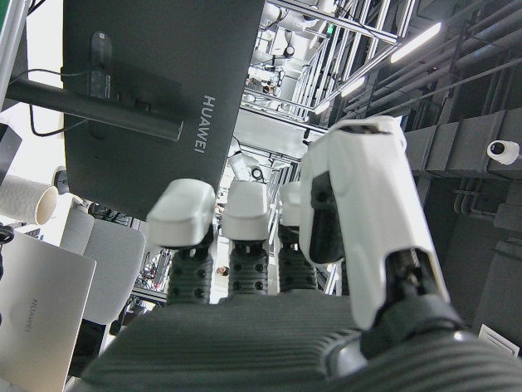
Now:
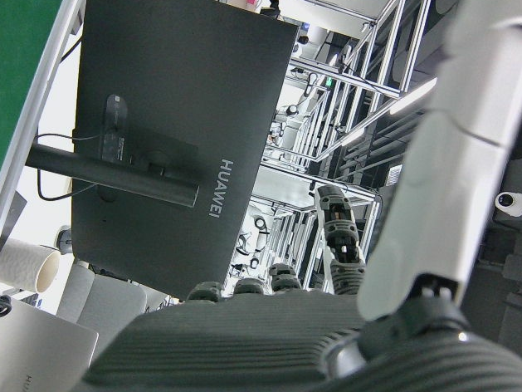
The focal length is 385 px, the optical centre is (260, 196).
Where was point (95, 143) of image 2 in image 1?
[82, 80]
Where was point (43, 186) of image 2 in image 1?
[36, 122]
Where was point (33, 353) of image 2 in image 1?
[38, 279]
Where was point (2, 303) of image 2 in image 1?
[5, 230]
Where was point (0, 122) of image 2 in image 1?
out of view
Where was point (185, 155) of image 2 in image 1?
[169, 92]
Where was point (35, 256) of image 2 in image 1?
[33, 190]
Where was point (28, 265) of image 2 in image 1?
[27, 198]
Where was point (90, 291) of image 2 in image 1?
[91, 234]
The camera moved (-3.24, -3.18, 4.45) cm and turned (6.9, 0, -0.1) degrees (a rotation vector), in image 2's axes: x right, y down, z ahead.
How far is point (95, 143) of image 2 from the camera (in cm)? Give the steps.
Match in image 1: (82, 80)
Lens distortion: small
With the camera's turn undone = (82, 80) rotated by (-6.9, 0, 0.1) degrees = (87, 129)
Parallax in y = 129 - 143 = -14 px
Pixels from centre = 129 - 196 = -67 px
Depth = (focal length * move down - pixels from centre * move ahead) / parallax = (385 * (-3.18) - (-67) * 4.45) / (-14) = (-1224.3 - (-298.15)) / (-14) = -926.15 / (-14) = 66.2 cm
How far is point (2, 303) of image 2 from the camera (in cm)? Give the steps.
Match in image 1: (5, 230)
Lens distortion: small
With the camera's turn undone = (5, 230) rotated by (-6.9, 0, 0.1) degrees = (0, 277)
Parallax in y = 277 - 303 = -26 px
Pixels from centre = 277 - 196 = 81 px
Depth = (focal length * move down - pixels from centre * move ahead) / parallax = (385 * (-3.18) - 81 * 4.45) / (-26) = (-1224.3 - 360.45) / (-26) = -1584.75 / (-26) = 61.0 cm
